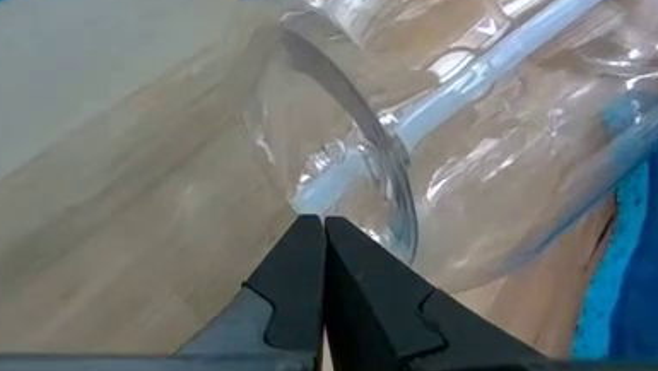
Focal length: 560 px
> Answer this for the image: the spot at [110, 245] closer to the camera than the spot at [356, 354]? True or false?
False
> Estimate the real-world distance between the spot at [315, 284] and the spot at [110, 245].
Approximately 63 millimetres.
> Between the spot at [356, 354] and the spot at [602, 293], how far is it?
I'd say 90 millimetres.
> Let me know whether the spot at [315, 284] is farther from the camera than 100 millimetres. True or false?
False
